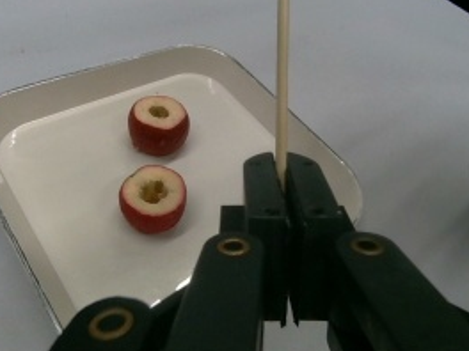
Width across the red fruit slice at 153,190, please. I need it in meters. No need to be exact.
about 0.03 metres
